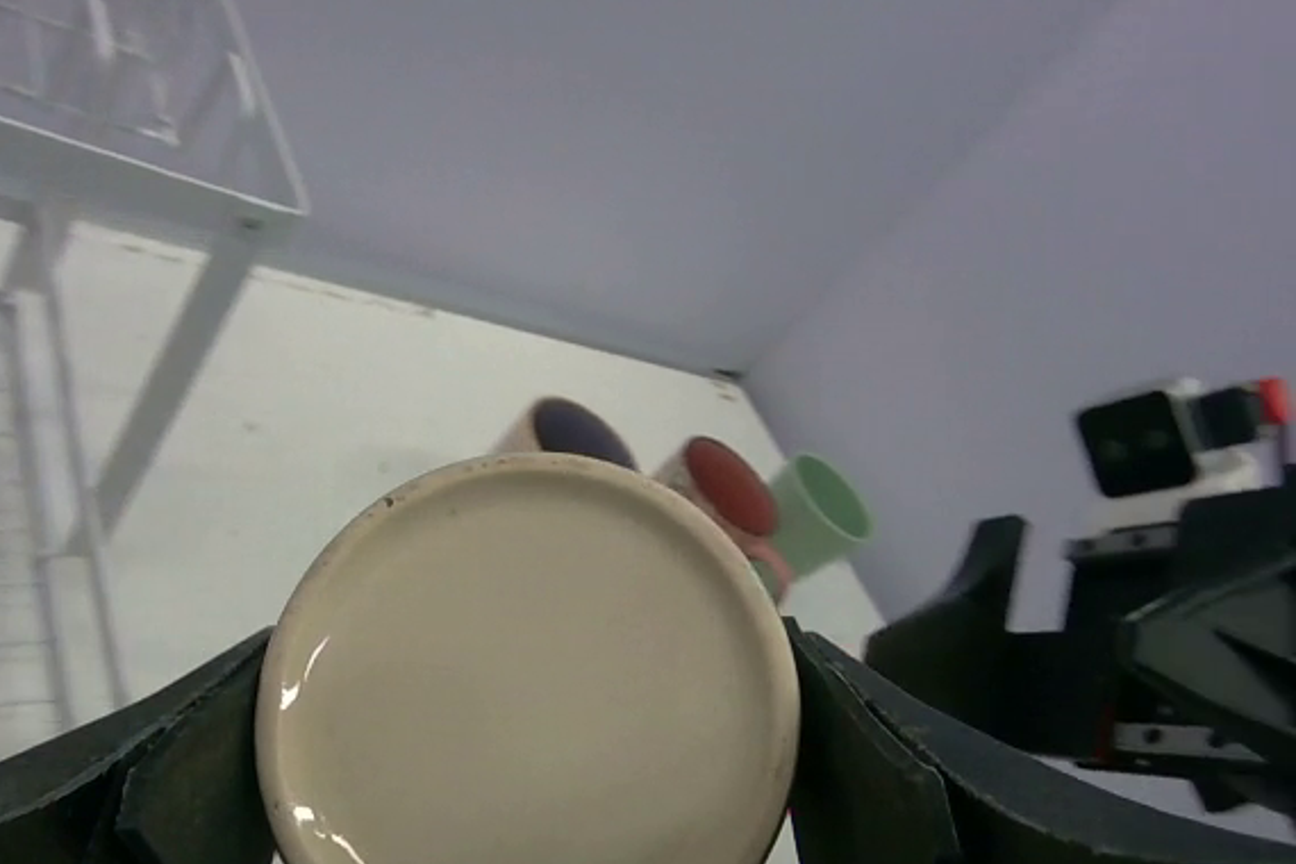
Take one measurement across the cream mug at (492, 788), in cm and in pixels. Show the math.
Actual span ≈ 7.2 cm
Edges: (270, 822), (797, 743)
Apparent span = √((797 − 270)² + (822 − 743)²) = 533 px
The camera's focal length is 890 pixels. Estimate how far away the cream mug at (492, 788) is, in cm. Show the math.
Depth = focal length × actual span / apparent span = 890 × 7.2 / 533 = 12.0 cm
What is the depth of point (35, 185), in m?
0.23
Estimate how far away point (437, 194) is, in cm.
69.3
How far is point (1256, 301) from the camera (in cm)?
73.4
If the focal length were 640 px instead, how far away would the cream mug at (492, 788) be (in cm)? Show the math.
Depth = focal length × actual span / apparent span = 640 × 7.2 / 533 = 8.6 cm
